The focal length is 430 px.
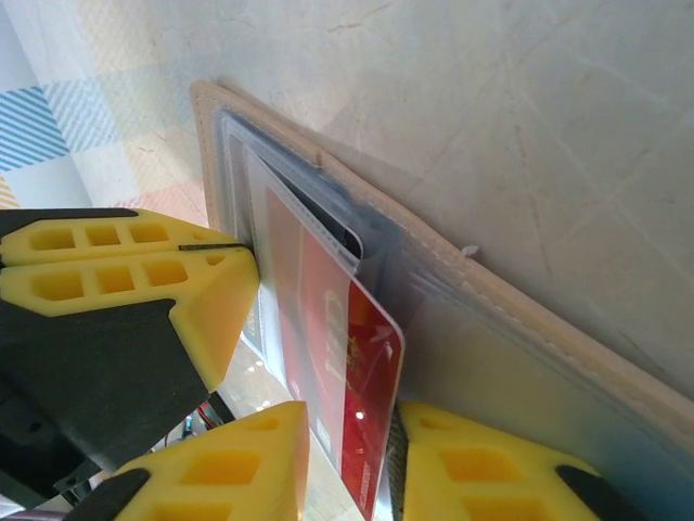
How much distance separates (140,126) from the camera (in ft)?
0.674

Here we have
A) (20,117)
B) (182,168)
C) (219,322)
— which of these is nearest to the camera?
(219,322)

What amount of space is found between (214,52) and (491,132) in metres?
0.087

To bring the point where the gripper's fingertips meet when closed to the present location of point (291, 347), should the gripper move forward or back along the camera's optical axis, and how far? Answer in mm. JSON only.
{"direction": "forward", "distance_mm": 39}

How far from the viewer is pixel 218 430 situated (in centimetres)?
7.5

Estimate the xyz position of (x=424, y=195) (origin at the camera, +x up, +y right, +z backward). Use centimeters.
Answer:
(1.2, 1.5, -7.6)

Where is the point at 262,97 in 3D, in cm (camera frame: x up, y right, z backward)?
(4.1, -2.0, -10.5)

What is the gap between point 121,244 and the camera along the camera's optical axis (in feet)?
0.375

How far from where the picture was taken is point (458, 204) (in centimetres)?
7.1

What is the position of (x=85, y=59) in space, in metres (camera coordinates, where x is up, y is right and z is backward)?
(0.114, -0.145, -0.238)

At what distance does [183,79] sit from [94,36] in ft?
0.336

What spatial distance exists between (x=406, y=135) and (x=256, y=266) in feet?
0.249

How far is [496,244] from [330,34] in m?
0.048

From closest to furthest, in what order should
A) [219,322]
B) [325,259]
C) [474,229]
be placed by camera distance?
[474,229] → [325,259] → [219,322]

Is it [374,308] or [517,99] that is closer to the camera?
[517,99]

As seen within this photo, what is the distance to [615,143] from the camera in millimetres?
49

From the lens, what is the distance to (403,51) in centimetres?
6.6

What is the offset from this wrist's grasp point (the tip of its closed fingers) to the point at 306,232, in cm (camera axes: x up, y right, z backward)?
(4.2, -1.0, -0.4)

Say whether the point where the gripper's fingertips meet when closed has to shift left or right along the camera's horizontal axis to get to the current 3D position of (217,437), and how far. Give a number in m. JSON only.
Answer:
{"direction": "left", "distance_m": 0.023}

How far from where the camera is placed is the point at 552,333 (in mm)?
66

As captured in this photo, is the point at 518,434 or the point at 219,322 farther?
the point at 219,322

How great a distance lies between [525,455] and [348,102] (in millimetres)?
68

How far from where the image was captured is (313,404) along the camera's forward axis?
131 millimetres

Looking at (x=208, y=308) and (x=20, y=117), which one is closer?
(x=208, y=308)

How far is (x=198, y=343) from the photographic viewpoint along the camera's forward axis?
0.108 metres

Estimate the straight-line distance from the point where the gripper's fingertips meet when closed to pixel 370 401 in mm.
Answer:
7
